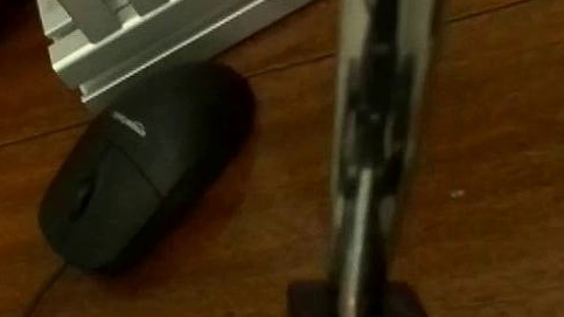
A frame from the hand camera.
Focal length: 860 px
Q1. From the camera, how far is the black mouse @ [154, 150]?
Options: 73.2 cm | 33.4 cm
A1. 33.4 cm

